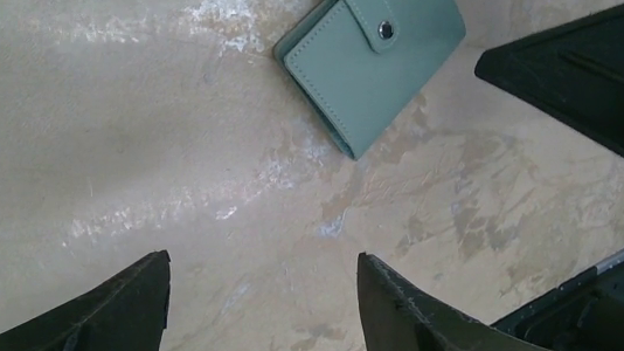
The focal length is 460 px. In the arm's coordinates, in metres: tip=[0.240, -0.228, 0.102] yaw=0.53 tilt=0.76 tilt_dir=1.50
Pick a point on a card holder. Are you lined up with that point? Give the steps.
Card holder: pixel (373, 40)
Where the gripper would land if lowered vertically: (182, 198)
Error right in the image ≈ 0.096 m
Error up in the image ≈ 0.077 m
Image right, in the arm's axes = (cos(yaw), sin(yaw)) = (cos(0.53), sin(0.53)) = (0.863, 0.506)
Image up, in the arm's axes = (-sin(yaw), cos(yaw)) = (-0.506, 0.863)
Move = error right · image right + error up · image up = 0.096 · (0.863, 0.506) + 0.077 · (-0.506, 0.863) = (0.044, 0.115) m
Goal = tip + move = (0.240, -0.228) + (0.044, 0.115) = (0.284, -0.113) m
Length of the move = √(0.044² + 0.115²) = 0.123 m
Lined up (within 0.02 m)? 0.123 ≥ 0.02, so no
